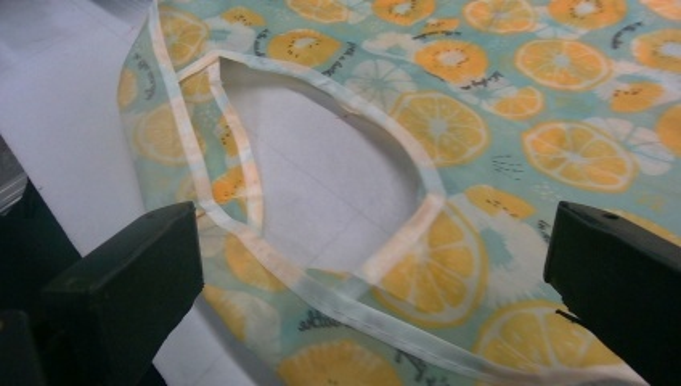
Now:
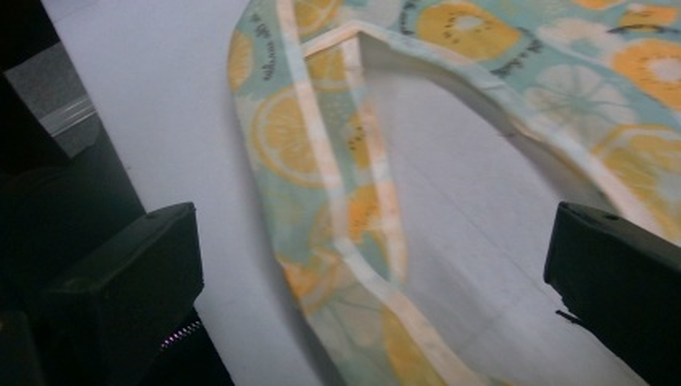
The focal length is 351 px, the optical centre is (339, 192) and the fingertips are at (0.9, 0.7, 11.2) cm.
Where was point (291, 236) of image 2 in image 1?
[161, 199]
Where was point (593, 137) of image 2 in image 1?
[389, 104]
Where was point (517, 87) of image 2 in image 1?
[340, 80]
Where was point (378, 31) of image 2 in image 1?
[236, 56]
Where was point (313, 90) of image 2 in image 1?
[185, 102]
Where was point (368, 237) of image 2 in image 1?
[234, 200]
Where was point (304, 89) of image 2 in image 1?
[176, 101]
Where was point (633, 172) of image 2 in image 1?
[414, 122]
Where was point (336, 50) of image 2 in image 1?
[204, 73]
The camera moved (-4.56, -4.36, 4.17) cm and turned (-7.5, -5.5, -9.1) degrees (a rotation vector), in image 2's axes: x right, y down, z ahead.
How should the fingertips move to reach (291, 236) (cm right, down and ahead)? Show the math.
Match in image 1: (161, 199)
Lens distortion: small
Without the rotation = (161, 199) rotated by (7.5, 5.5, 9.1) degrees = (204, 129)
Disparity in y = 129 - 236 = -107 px
Pixels from centre = 129 - 192 = -63 px
Depth = (focal length * move down - pixels from centre * move ahead) / disparity = (351 * (-4.36) - (-63) * 4.17) / (-107) = (-1530.36 - (-262.71)) / (-107) = -1267.65 / (-107) = 11.8 cm
Right of the camera = (x - centre x) * depth / focal length = (291 - 339) * 11.8 / 351 = -1.6 cm
Down from the camera = (y - centre y) * depth / focal length = (236 - 192) * 11.8 / 351 = 1.5 cm
Offset = (right, down, depth) - fingertips = (-1.6, 1.5, 11.8) - (0.9, 0.7, 11.2) = (-2.5, 0.8, 0.6) cm
Between the fingers? maybe
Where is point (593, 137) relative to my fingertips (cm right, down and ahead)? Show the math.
Match in image 1: (389, 104)
Lens distortion: small
Without the rotation = (389, 104) rotated by (7.5, 5.5, 9.1) degrees = (445, 63)
Disparity in x = 445 - 593 = -148 px
Pixels from centre = 445 - 339 = 106 px
Depth = (focal length * move right - pixels from centre * move ahead) / disparity = (351 * (-4.56) - 106 * 4.17) / (-148) = (-1600.56 - 442.02) / (-148) = -2042.58 / (-148) = 13.8 cm
Right of the camera = (x - centre x) * depth / focal length = (593 - 339) * 13.8 / 351 = 10.0 cm
Down from the camera = (y - centre y) * depth / focal length = (137 - 192) * 13.8 / 351 = -2.2 cm
Offset = (right, down, depth) - fingertips = (10.0, -2.2, 13.8) - (0.9, 0.7, 11.2) = (9.1, -2.9, 2.6) cm
Between the fingers? no
